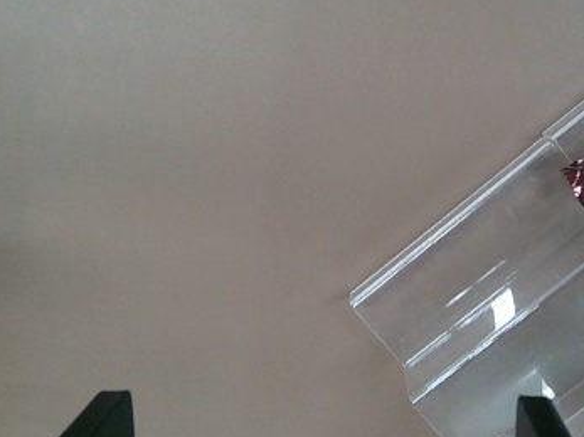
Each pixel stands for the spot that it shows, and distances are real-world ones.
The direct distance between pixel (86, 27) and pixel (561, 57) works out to 0.41 metres.
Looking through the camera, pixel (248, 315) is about 0.64 metres away.
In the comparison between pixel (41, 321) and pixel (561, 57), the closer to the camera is pixel (561, 57).
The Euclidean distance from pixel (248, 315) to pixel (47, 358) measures 0.19 metres.
